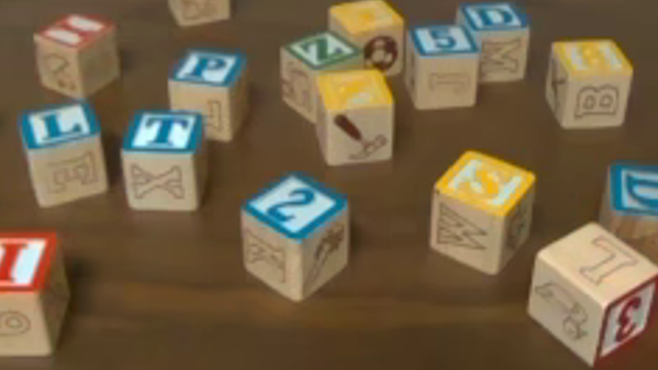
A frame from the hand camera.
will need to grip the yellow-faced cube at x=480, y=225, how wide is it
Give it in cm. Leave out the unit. 3.7
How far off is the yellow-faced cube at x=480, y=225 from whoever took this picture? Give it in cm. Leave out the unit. 34.0
